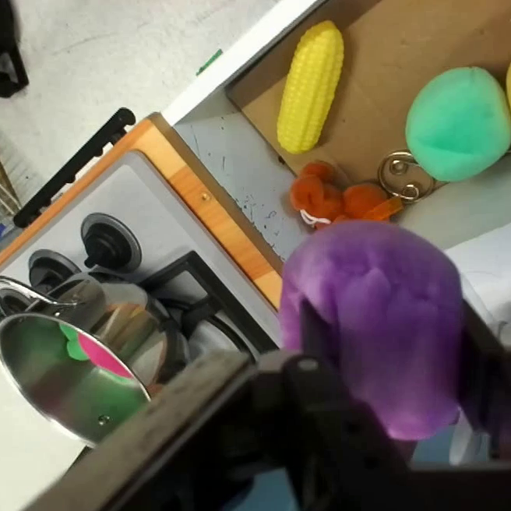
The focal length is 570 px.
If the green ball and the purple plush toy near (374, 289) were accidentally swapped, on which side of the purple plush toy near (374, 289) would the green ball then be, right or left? left
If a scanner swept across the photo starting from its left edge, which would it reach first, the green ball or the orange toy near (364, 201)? the orange toy
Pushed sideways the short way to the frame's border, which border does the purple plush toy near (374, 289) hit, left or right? right
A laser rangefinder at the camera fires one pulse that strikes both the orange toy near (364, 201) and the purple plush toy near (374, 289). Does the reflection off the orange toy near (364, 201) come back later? yes
